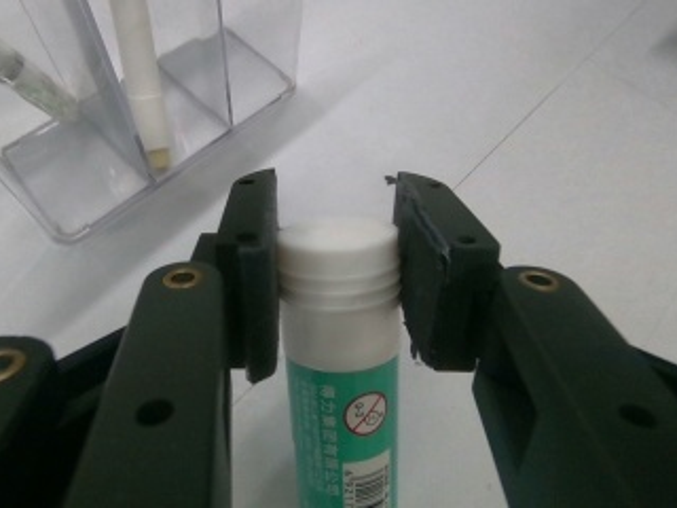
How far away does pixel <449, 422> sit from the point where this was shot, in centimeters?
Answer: approximately 15.7 centimeters
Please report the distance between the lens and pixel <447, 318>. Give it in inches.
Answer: approximately 3.3 inches
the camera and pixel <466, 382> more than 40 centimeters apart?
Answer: no
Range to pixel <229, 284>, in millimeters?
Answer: approximately 82 millimeters
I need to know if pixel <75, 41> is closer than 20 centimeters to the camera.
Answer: yes
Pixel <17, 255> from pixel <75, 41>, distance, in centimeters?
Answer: approximately 9.0 centimeters
